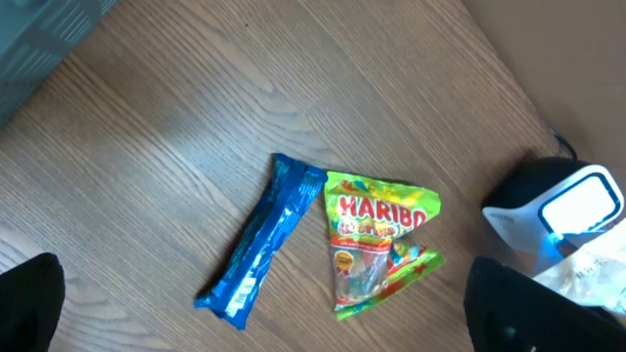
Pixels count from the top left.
sensor-to-blue packet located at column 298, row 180 distance (inches): 15.3
TCP lateral offset to the blue packet (inches; positive means right): 1.6
